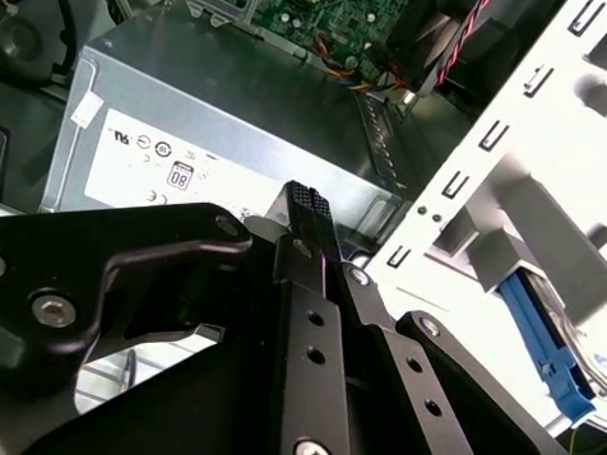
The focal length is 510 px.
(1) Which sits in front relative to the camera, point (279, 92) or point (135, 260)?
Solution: Point (135, 260).
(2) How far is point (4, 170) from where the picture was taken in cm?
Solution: ~21.3 cm.
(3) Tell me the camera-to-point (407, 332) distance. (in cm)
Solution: ~11.8 cm.
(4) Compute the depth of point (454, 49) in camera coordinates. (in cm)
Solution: ~17.7 cm.
